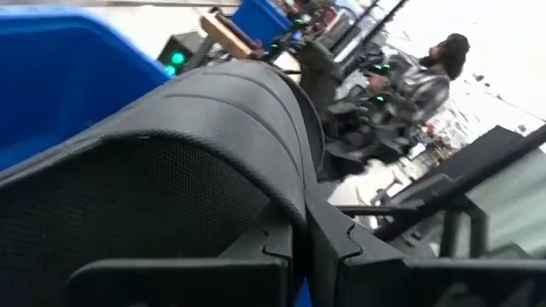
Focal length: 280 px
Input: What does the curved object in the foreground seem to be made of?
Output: It seems to be made of a dark, textured fabric or rubbery material.
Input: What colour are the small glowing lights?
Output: Green
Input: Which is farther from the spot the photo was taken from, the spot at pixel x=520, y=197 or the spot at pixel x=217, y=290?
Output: the spot at pixel x=520, y=197
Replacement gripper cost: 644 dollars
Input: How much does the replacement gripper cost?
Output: 644 dollars
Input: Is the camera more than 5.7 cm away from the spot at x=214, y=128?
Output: yes
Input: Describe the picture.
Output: A tilted, blurry view of a cluttered workspace shows a large curved black object up close, blue bins to the left, and a person with dark hair among equipment in the background.
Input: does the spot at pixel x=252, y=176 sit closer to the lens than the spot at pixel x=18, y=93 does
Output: yes
